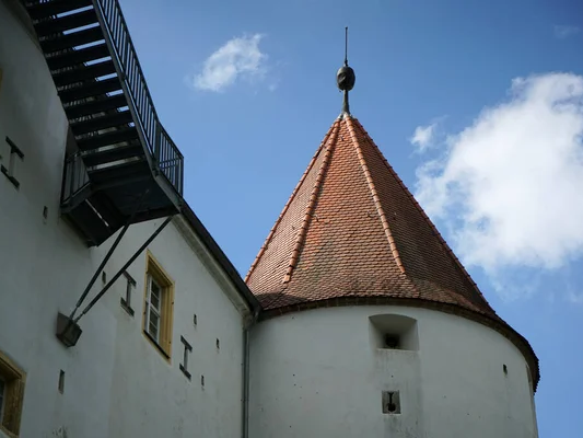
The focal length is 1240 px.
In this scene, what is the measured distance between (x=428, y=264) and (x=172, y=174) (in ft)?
27.6

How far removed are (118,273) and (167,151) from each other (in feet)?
5.69

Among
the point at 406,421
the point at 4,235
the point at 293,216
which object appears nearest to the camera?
the point at 4,235

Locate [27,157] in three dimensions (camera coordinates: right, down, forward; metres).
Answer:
(-3.18, -0.75, 14.93)

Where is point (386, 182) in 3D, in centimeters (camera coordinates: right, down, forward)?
(199, -76, 2576)

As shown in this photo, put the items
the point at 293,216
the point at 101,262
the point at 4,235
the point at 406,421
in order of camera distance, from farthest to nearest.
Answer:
the point at 293,216, the point at 406,421, the point at 101,262, the point at 4,235

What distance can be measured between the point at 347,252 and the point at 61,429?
975 cm

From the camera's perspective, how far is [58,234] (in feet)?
50.7

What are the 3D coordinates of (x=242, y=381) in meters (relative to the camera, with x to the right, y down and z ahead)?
(-0.85, 2.82, 21.42)

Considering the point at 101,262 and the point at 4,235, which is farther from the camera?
the point at 101,262

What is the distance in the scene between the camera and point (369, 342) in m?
21.6

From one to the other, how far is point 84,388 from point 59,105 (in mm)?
3627

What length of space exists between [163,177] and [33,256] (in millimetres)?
2128

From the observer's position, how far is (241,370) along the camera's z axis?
21501mm

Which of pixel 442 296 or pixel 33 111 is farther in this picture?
pixel 442 296

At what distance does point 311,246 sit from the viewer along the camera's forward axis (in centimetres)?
2383

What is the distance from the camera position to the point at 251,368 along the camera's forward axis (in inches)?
859

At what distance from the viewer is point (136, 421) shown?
55.2ft

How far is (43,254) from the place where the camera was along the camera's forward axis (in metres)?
14.9

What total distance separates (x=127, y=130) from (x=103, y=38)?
48.0 inches

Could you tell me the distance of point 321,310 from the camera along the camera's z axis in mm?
22015

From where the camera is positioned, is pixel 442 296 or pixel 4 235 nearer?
pixel 4 235

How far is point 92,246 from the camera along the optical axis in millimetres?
16441
